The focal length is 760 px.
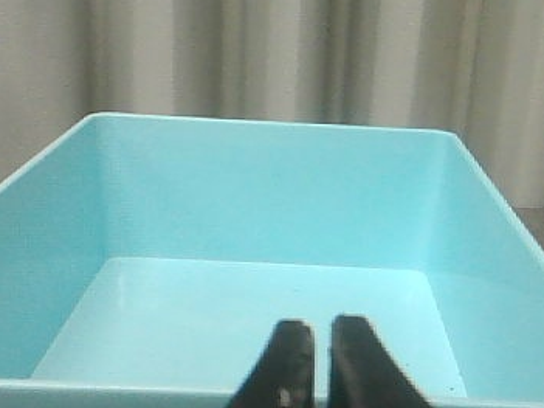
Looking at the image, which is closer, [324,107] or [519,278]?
[519,278]

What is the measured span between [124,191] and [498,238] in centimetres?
25.7

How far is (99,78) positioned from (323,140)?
0.915 feet

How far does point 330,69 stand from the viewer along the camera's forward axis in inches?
26.49

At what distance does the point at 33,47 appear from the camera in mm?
647

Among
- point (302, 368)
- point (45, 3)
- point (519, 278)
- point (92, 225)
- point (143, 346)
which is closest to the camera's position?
point (302, 368)

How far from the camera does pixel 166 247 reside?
52.0cm

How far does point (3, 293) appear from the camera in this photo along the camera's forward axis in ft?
1.171

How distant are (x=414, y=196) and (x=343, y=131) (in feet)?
0.214

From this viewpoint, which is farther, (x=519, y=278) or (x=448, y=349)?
(x=448, y=349)

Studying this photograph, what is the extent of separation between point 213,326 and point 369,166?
14.7cm

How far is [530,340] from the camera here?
0.295 metres

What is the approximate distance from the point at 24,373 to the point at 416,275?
0.254 metres

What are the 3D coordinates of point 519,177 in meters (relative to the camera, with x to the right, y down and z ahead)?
(0.224, -0.024, 0.679)

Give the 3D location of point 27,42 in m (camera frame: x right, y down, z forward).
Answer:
(-0.201, -0.133, 0.645)

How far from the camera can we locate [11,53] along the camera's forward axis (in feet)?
2.126

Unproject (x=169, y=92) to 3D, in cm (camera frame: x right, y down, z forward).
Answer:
(-8.7, -9.5, 65.5)

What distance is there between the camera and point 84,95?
680mm

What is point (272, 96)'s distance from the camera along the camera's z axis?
67.2cm

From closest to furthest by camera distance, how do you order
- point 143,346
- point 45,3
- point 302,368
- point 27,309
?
point 302,368 → point 27,309 → point 143,346 → point 45,3

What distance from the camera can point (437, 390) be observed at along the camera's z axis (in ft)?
1.265

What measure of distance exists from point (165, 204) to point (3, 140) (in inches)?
9.26

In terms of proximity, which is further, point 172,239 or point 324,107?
point 324,107
